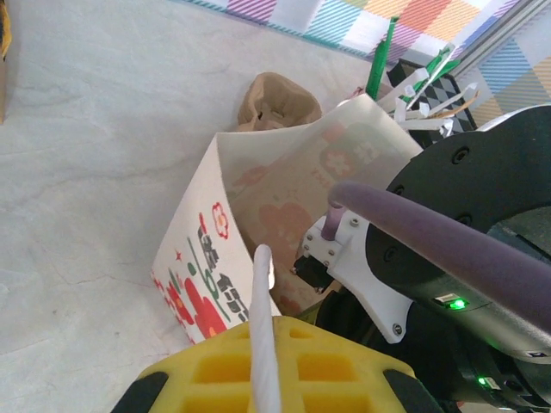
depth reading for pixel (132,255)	14.6 in
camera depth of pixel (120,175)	15.9 in
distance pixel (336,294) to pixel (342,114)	4.6 in
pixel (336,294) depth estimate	8.7 in
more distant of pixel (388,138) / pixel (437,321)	Pixel (388,138)
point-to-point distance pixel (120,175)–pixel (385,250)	14.3 in
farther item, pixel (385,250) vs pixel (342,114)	Pixel (342,114)
